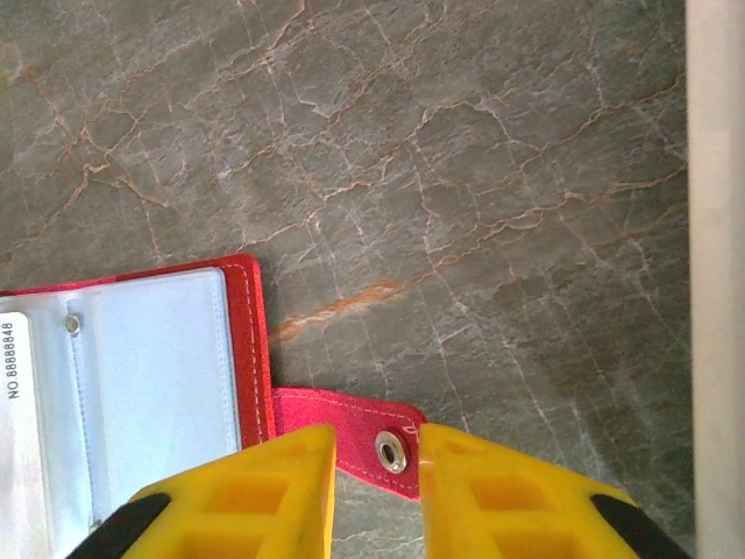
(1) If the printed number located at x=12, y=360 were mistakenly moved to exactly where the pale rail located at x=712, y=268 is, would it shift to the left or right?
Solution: right
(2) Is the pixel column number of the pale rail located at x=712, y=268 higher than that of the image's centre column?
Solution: yes
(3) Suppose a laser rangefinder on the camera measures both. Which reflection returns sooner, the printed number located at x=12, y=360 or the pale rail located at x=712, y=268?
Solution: the pale rail
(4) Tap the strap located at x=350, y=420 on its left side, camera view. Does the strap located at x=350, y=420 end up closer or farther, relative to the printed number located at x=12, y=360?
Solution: farther
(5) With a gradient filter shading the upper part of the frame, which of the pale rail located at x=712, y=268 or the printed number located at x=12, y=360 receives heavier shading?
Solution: the pale rail
